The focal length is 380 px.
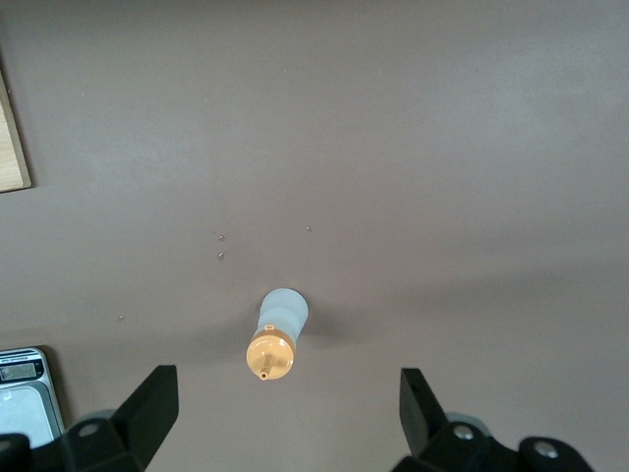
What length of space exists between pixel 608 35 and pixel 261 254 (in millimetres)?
565

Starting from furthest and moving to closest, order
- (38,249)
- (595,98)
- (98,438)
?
(38,249) → (595,98) → (98,438)

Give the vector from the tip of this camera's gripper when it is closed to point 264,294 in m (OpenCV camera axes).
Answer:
(-0.068, 0.026, 0.412)

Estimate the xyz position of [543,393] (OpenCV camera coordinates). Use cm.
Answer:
(35.5, 24.6, 59.2)

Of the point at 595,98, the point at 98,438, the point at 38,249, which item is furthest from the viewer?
the point at 38,249

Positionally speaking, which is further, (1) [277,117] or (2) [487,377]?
(2) [487,377]

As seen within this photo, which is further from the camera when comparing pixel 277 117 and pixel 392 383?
pixel 392 383

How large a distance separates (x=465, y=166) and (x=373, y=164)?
5.14 inches

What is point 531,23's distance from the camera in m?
0.511

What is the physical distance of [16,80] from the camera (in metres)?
0.536

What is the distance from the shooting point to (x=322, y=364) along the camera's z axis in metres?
0.592

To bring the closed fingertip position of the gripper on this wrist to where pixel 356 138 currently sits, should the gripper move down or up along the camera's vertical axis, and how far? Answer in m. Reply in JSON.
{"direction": "up", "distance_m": 0.201}

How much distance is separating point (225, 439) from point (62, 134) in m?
0.531

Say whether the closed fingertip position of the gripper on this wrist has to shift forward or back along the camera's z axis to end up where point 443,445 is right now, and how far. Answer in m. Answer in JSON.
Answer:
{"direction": "back", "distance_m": 0.065}

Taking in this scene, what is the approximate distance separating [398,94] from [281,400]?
19.47 inches

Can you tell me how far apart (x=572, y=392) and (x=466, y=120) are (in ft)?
1.491

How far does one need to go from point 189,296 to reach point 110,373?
0.186m

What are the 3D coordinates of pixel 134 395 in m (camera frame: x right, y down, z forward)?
(-0.061, 0.053, 0.125)

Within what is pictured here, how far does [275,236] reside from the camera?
563 mm

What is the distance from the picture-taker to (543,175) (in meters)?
0.541

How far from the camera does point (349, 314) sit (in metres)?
0.578

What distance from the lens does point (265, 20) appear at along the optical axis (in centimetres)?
51.7

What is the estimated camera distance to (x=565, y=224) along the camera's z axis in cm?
55.1

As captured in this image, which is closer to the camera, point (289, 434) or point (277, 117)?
point (277, 117)

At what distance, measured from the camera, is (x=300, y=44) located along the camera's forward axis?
1.710 ft

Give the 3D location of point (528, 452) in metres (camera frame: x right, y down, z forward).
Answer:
(0.053, 0.054, 0.095)

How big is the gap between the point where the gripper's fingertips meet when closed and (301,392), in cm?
47.5
